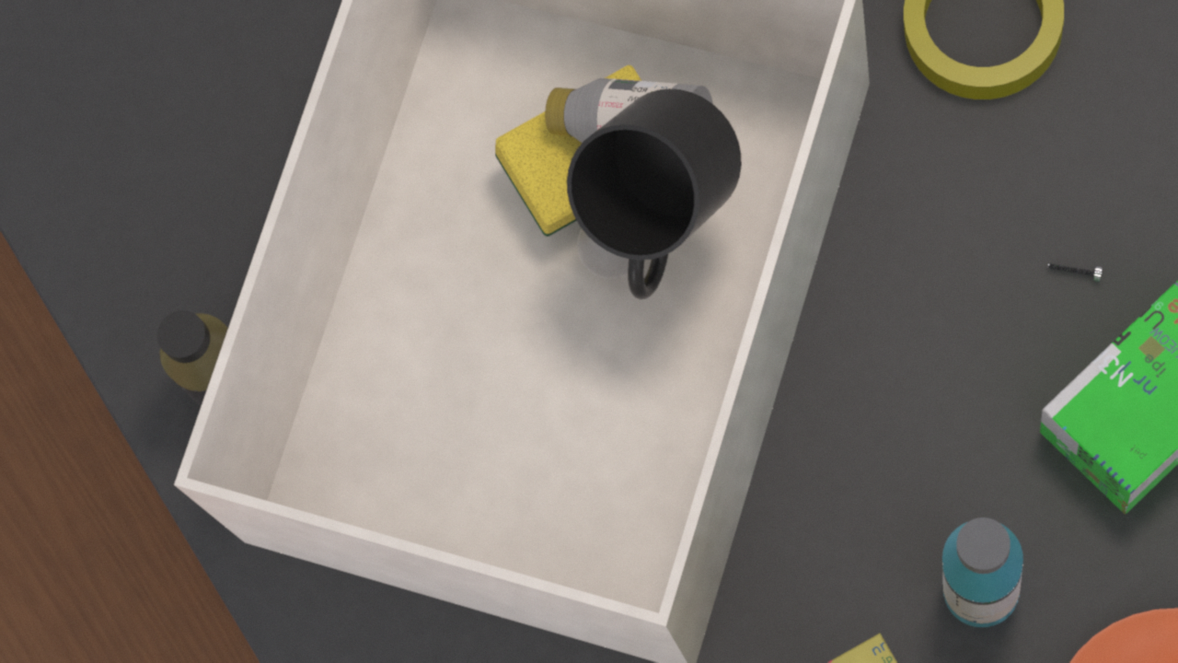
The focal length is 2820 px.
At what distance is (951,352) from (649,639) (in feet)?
0.928

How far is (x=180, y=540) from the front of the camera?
8.134ft

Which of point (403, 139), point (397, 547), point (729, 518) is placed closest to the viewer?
point (397, 547)

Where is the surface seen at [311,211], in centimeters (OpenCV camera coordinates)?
(-17.1, -7.4, 173.8)

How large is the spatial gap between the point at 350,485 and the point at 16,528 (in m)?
0.790

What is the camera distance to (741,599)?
1.751 m

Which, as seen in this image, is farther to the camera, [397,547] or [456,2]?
[456,2]

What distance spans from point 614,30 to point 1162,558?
494 millimetres

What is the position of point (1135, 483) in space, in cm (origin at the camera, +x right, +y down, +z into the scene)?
(32.5, 9.1, 168.0)

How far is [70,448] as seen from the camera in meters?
2.515

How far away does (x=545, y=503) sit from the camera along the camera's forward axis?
1.781 metres

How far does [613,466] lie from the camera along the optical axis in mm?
1782

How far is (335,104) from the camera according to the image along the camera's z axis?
5.671ft

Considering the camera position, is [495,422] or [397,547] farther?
[495,422]

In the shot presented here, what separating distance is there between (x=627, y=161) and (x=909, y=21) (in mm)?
220

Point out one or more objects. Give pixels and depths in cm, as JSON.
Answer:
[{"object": "bolt", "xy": [1080, 271], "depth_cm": 177.4}, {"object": "mug", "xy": [653, 180], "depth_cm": 173.3}]

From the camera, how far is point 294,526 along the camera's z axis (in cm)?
165.2

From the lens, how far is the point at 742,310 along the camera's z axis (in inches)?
70.80
